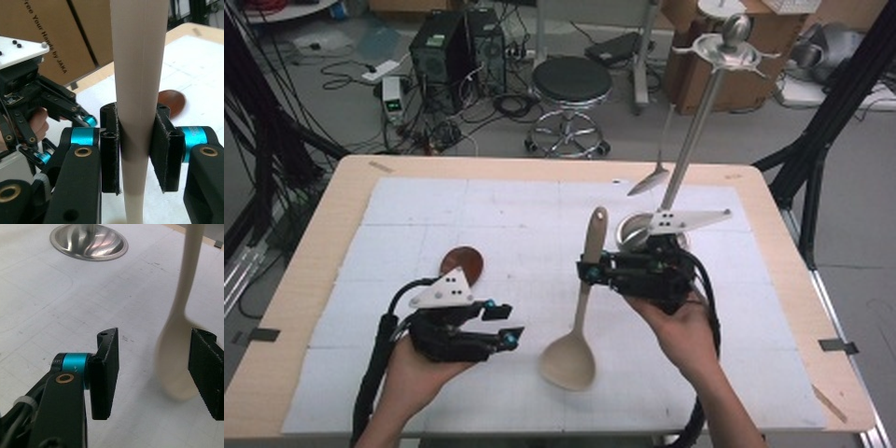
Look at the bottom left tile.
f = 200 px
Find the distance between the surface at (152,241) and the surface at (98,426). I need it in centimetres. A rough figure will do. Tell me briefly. The surface at (98,426) lies at a distance from the surface at (152,241) of about 40 centimetres.
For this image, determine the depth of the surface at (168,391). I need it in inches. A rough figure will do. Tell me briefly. The camera is separated from the surface at (168,391) by 8 inches.
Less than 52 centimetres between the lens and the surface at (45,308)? Yes.
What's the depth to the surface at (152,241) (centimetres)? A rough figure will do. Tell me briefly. From the lens, the surface at (152,241) is about 44 centimetres away.
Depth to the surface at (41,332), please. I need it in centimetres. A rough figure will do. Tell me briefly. The depth of the surface at (41,332) is 25 centimetres.
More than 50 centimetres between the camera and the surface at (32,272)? No.
